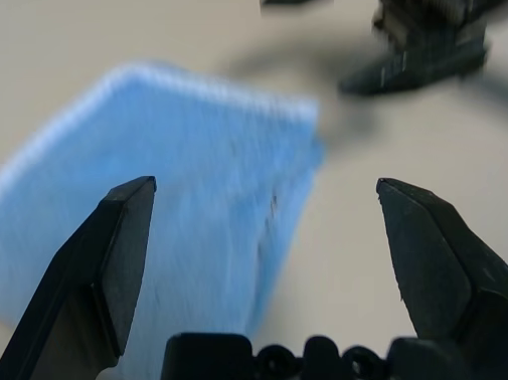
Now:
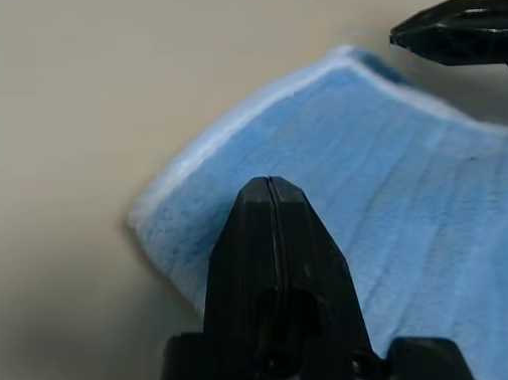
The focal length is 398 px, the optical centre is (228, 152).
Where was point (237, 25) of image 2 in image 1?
[72, 58]
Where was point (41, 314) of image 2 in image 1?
out of view
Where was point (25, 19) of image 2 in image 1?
out of view
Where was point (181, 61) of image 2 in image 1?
[18, 106]
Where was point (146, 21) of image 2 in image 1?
out of view
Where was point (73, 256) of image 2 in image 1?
out of view
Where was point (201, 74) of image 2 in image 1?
[38, 114]
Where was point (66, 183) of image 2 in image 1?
out of view
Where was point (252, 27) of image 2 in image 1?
[86, 56]
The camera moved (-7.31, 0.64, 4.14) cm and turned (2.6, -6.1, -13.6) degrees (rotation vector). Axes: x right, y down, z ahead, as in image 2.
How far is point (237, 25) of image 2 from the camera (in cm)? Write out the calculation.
Match in image 1: (72, 58)
Lens distortion: small
With the camera's turn undone = (72, 58) rotated by (-2.6, 6.1, 13.6) degrees = (143, 52)
Shift in x = 143 - 237 = -94 px
Pixels from centre = 143 - 228 = -85 px
Depth = (focal length · move right - pixels from centre · move ahead) / shift = (398 · (-7.31) - (-85) · 4.14) / (-94) = (-2909.38 - (-351.9)) / (-94) = -2557.48 / (-94) = 27.2 cm
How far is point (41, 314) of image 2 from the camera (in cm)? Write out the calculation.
Match in image 1: out of view, so can't triangulate
Estimated depth ≈ 13.7 cm
